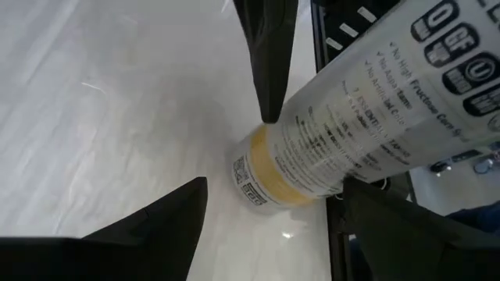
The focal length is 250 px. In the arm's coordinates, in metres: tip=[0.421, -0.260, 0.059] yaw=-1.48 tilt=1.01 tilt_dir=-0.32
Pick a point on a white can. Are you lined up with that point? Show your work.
White can: pixel (394, 109)
Where the gripper would land if it went straight down: (216, 217)
Error right in the picture ~ 0.013 m
Error up in the picture ~ 0.014 m
Picture right, in the arm's axes = (cos(yaw), sin(yaw)) = (cos(-1.48), sin(-1.48)) = (0.091, -0.996)
Picture up, in the arm's axes = (-sin(yaw), cos(yaw)) = (0.996, 0.091)
Move = error right * picture right + error up * picture up = 0.013 * (0.091, -0.996) + 0.014 * (0.996, 0.091) = (0.015, -0.012) m
New position = tip + move = (0.421, -0.260) + (0.015, -0.012) = (0.436, -0.272) m
Distance to move = sqrt(0.015**2 + (-0.012)**2) = 0.019 m
Lined up (within 0.02 m)? 0.019 < 0.02, so yes
